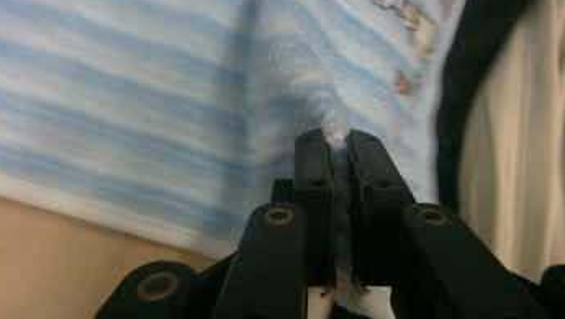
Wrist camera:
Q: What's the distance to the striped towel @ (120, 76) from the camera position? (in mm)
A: 148 mm
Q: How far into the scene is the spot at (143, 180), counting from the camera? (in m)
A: 0.141 m
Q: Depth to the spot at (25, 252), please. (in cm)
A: 12.8 cm
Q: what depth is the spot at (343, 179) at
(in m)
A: 0.096 m
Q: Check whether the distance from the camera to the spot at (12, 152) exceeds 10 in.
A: Nope
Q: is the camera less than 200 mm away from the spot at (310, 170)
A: Yep
